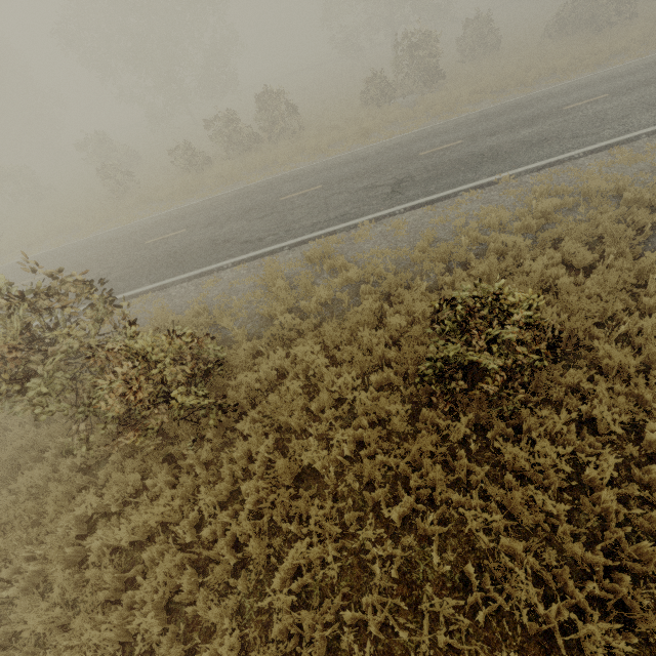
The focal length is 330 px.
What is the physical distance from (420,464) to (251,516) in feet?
9.03

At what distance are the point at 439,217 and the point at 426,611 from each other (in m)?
9.06

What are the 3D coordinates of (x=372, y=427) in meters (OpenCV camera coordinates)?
(0.78, 1.74, 5.71)

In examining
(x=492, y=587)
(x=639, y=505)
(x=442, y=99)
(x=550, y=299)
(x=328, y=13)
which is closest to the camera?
(x=492, y=587)

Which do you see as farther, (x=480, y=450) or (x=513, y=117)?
(x=513, y=117)

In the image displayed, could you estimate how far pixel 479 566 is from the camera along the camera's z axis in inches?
159

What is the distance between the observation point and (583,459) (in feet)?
14.3

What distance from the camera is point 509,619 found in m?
3.66

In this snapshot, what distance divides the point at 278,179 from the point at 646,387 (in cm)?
1488

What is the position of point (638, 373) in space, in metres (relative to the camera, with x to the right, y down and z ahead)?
(4.98, 0.73, 5.27)

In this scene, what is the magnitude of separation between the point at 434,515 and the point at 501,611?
112cm

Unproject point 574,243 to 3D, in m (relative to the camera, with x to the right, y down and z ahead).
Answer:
(5.57, -1.91, 7.41)

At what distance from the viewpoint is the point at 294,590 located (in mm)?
4199

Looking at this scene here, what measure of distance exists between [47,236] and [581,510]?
25.4 metres

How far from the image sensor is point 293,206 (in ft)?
40.9

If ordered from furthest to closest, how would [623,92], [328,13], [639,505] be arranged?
1. [328,13]
2. [623,92]
3. [639,505]

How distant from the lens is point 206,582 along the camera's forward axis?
4641 mm

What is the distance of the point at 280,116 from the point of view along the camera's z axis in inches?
792

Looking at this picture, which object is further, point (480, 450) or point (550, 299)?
point (550, 299)

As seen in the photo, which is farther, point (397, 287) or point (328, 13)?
point (328, 13)

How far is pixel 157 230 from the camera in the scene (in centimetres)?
1430

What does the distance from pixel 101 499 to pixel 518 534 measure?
22.2ft

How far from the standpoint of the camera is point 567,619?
328 cm
